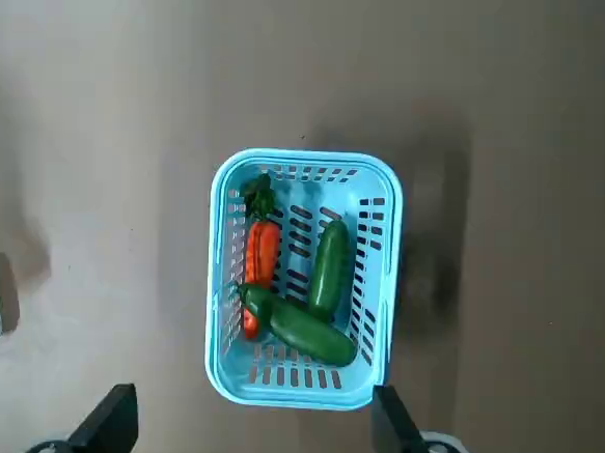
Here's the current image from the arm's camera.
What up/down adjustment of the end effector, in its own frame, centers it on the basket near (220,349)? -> down 9.2 centimetres
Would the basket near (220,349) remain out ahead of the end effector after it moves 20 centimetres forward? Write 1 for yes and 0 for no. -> 1
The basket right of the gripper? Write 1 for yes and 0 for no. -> 0
